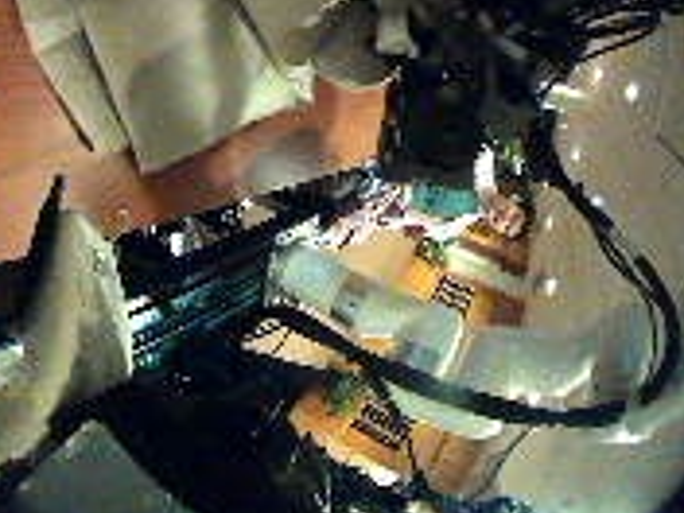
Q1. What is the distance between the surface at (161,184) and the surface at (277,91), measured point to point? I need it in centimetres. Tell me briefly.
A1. Roughly 13.0cm in a straight line.

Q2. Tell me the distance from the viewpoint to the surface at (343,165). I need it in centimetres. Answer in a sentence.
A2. It's 47.0cm away.

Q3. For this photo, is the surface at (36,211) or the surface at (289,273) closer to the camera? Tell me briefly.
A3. Should be the surface at (36,211).

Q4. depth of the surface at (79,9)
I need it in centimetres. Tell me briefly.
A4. 6.8cm or so.

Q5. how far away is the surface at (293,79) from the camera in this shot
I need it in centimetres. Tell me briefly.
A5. Maybe 22.4cm.

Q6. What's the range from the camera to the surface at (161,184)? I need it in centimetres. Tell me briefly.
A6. Roughly 20.1cm from the viewpoint.

